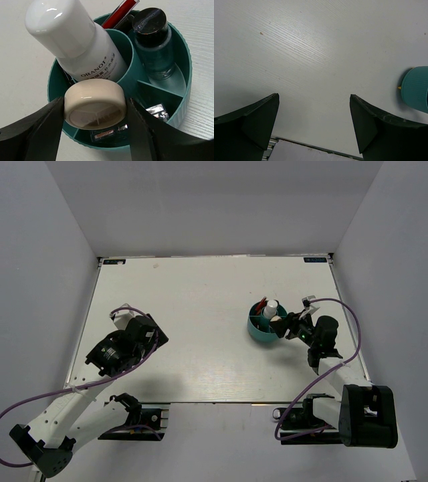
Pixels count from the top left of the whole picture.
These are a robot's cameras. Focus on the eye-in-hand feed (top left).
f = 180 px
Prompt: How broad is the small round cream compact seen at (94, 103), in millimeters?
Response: Best guess: 44 mm.

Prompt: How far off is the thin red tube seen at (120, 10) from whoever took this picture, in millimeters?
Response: It's about 188 mm away.

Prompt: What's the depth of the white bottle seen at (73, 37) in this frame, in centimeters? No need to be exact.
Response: I'd estimate 11 cm.

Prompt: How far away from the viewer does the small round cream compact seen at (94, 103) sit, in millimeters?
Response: Looks like 128 mm.

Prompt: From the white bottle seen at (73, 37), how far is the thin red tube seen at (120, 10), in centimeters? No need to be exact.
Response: Best guess: 10 cm.

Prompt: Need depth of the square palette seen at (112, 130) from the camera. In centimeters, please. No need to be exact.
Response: Close to 17 cm.

